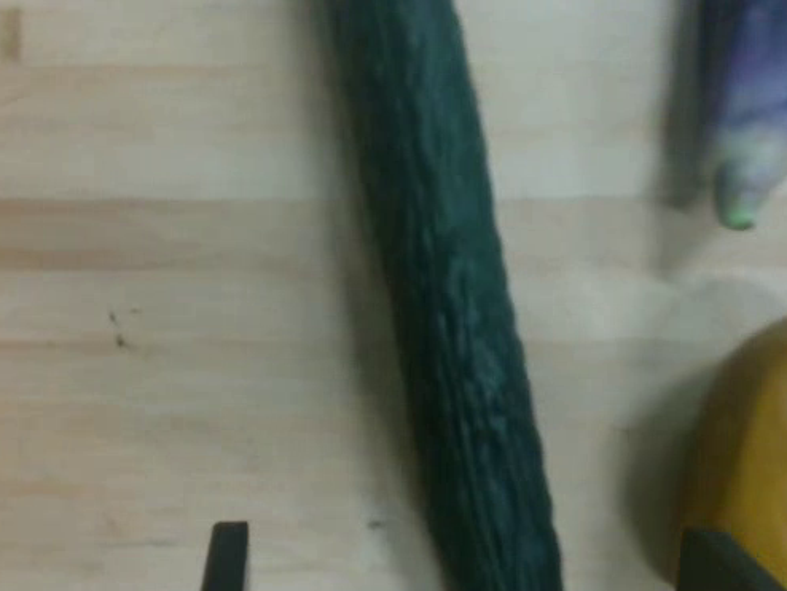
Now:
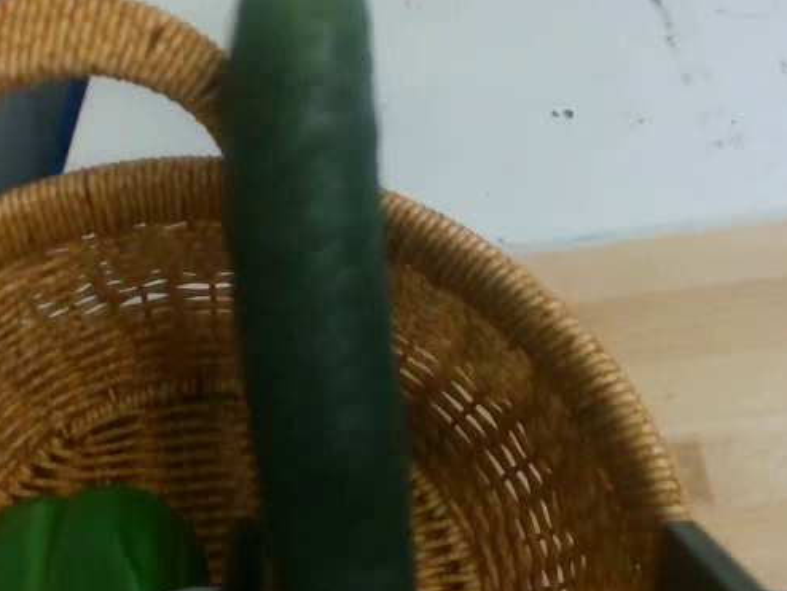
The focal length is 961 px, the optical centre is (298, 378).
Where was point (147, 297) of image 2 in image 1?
out of view
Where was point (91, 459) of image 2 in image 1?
out of view
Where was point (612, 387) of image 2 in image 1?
out of view
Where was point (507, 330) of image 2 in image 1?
out of view
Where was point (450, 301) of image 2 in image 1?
out of view
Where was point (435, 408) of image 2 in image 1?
out of view
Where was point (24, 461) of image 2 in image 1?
out of view
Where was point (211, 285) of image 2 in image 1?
out of view
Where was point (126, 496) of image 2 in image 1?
out of view
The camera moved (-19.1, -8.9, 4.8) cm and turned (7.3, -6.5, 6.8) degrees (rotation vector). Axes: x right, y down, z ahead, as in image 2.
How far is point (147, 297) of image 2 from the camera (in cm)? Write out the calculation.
Same point in image 1: out of view, so can't triangulate
Depth by eye ≈ 30.9 cm
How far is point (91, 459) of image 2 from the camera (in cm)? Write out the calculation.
Same point in image 1: out of view, so can't triangulate
Depth by eye ≈ 32.0 cm
